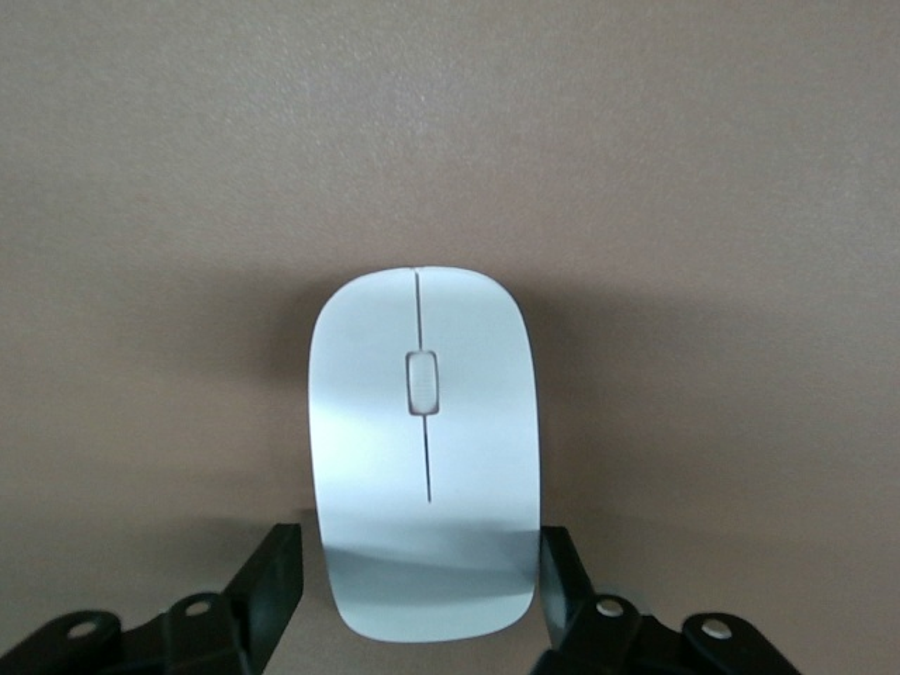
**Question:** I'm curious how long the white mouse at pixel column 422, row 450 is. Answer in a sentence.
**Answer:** The estimated length of the white mouse at pixel column 422, row 450 is 10.4 centimeters.

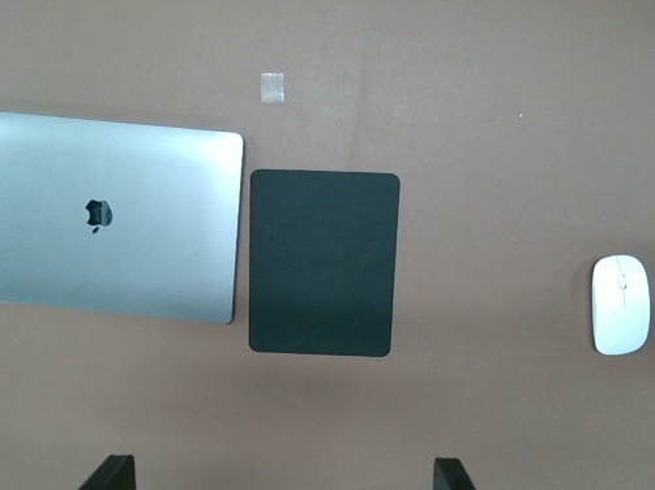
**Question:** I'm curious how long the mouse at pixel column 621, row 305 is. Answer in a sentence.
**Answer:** The estimated length of the mouse at pixel column 621, row 305 is 10.9 centimeters.

